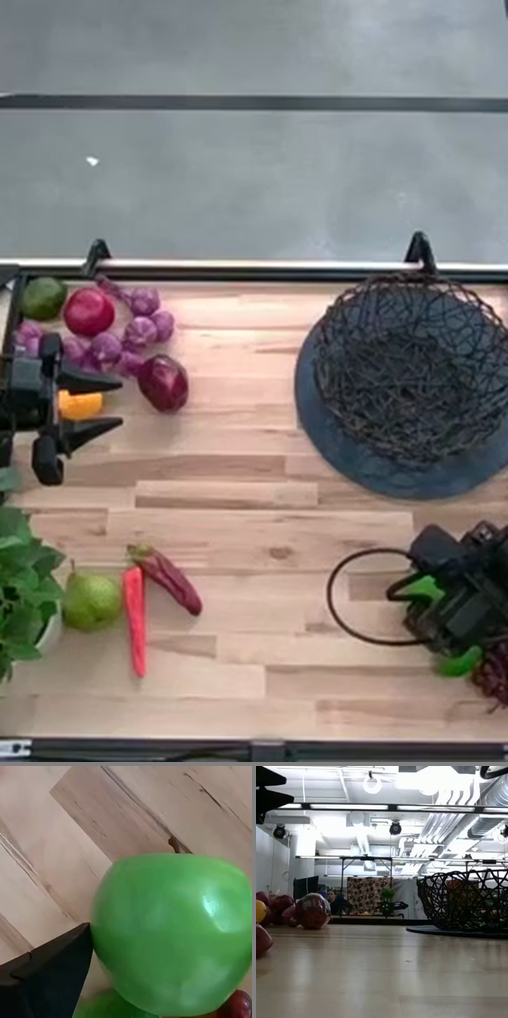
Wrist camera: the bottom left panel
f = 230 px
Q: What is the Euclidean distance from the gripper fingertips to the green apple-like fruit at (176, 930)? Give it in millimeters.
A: The green apple-like fruit at (176, 930) is 31 millimeters away.
